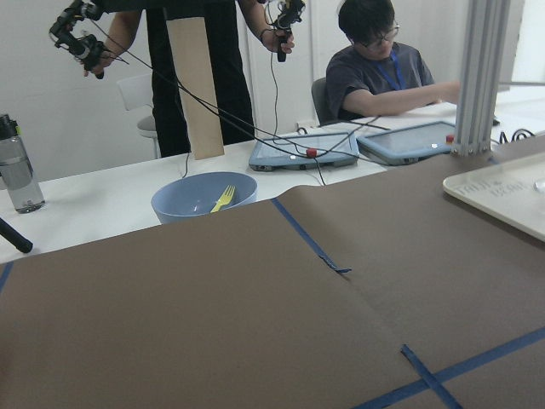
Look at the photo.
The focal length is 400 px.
Prompt: Give the depth of the spot at column 364, row 285 relative to the camera.
A. 76.1 cm
B. 42.2 cm
Response: B.

Prompt: What depth would a depth sensor at the camera report for the spot at column 299, row 147?
A. 38.0 cm
B. 61.5 cm
C. 160.9 cm
D. 99.5 cm
Response: D.

Prompt: Which has the larger depth value, the spot at column 10, row 169 or the spot at column 101, row 348?
A. the spot at column 10, row 169
B. the spot at column 101, row 348
Response: A.

Prompt: Find the depth of the spot at column 290, row 383.
A. 24.1 cm
B. 34.1 cm
Response: B.

Prompt: Determine whether the spot at column 14, row 357 or the spot at column 210, row 116 is closer to the camera.
A. the spot at column 14, row 357
B. the spot at column 210, row 116
Response: A.

Prompt: Next, the distance between the spot at column 299, row 147 and the spot at column 10, row 169.
A. 30.8 cm
B. 66.5 cm
Response: B.

Prompt: Estimate, in the real 3D scene, the distance from the spot at column 101, row 348 to the spot at column 364, row 285.
A. 154.1 cm
B. 28.5 cm
C. 87.8 cm
D. 50.0 cm
Response: B.

